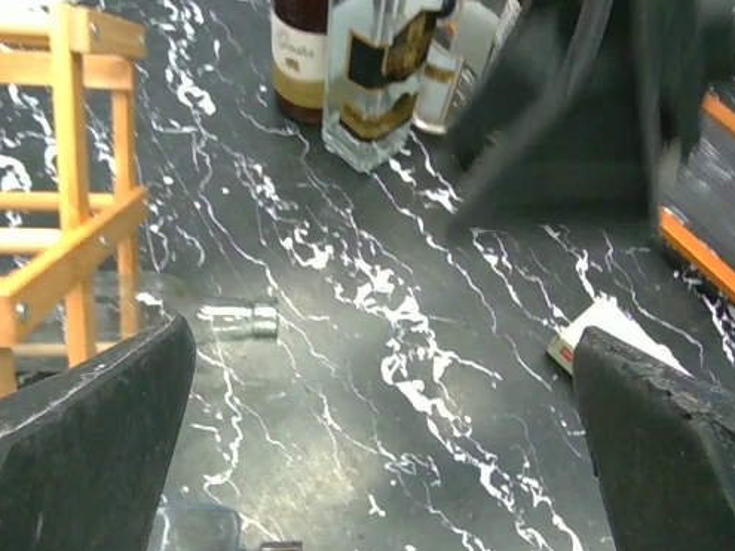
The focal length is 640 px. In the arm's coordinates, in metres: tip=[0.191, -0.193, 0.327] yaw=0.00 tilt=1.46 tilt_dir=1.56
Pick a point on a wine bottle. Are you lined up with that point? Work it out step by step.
Wine bottle: pixel (297, 48)
Going straight down, the gripper lands at: (310, 549)
Error right in the image ≈ -0.041 m
Error up in the image ≈ 0.363 m
Image right, in the arm's axes = (cos(yaw), sin(yaw)) = (cos(0.00), sin(0.00)) = (1.000, 0.000)
Image up, in the arm's axes = (-sin(yaw), cos(yaw)) = (0.000, 1.000)
Move = error right × image right + error up × image up = -0.041 × (1.000, 0.000) + 0.363 × (0.000, 1.000) = (-0.041, 0.363) m
Goal = tip + move = (0.191, -0.193) + (-0.041, 0.363) = (0.150, 0.170) m
Length of the move = √((-0.041)² + 0.363²) = 0.365 m
Lined up (within 0.02 m)? 0.365 ≥ 0.02, so no
